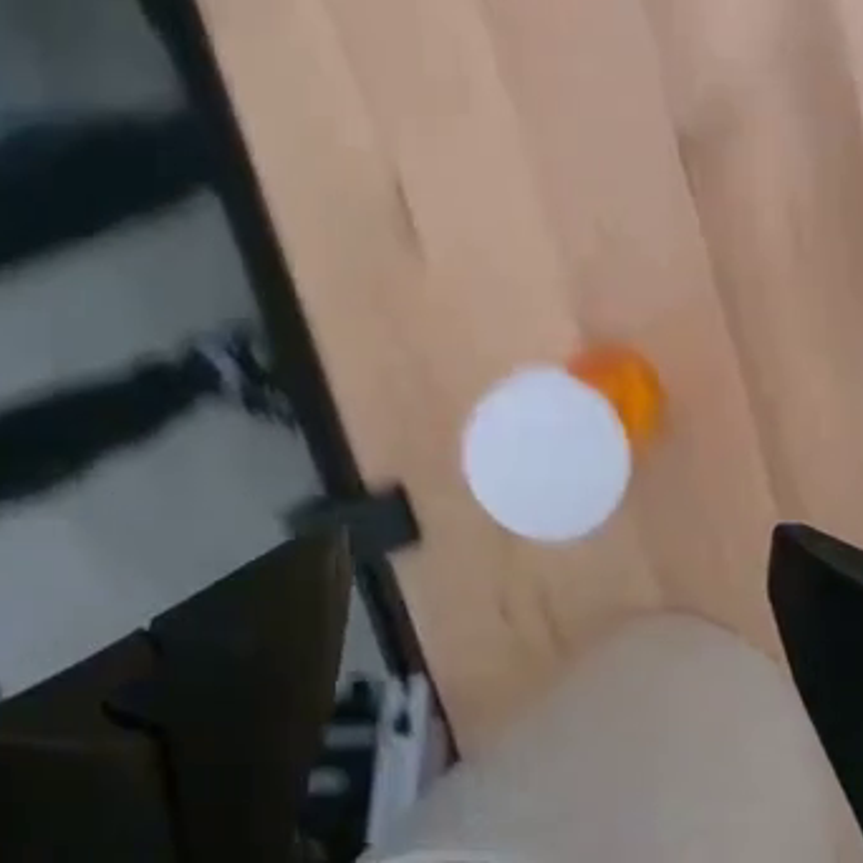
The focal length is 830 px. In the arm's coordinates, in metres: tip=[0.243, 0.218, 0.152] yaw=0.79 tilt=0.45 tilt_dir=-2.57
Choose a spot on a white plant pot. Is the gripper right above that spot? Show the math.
White plant pot: at (637, 738)
Spot straight below the gripper: (755, 346)
Gap right in the image ≈ -0.012 m
Gap up in the image ≈ -0.092 m
Image right, in the arm's axes = (cos(yaw), sin(yaw)) = (cos(0.79), sin(0.79)) = (0.704, 0.710)
Image up, in the arm's axes = (-sin(yaw), cos(yaw)) = (-0.710, 0.704)
Move = gap right * image right + gap up * image up = -0.012 * (0.704, 0.710) + (-0.092) * (-0.710, 0.704) = (0.057, -0.073) m
Goal = tip + move = (0.243, 0.218) + (0.057, -0.073) = (0.300, 0.145) m
Distance to move = sqrt(0.057^2 + (-0.073)^2) = 0.093 m
Lined up (within 0.02 m)? 0.093 >= 0.02, so no
